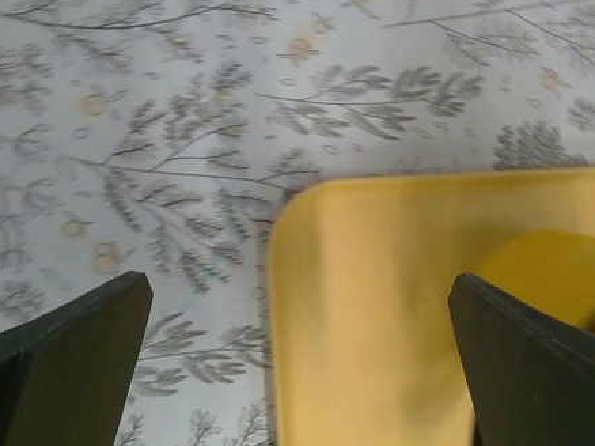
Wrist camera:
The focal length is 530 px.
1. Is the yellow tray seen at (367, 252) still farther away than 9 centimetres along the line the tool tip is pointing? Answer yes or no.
No.
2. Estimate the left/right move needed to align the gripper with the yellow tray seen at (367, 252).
0.030 metres right.
